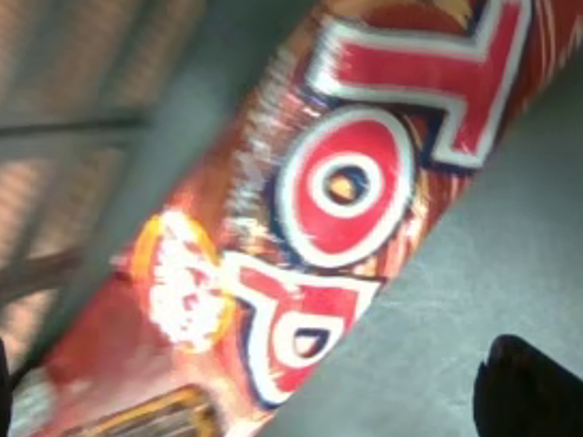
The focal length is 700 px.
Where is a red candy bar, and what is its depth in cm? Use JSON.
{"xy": [453, 20], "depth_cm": 11.1}
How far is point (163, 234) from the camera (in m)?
0.15
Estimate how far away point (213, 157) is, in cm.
13.8
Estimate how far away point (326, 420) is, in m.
0.16
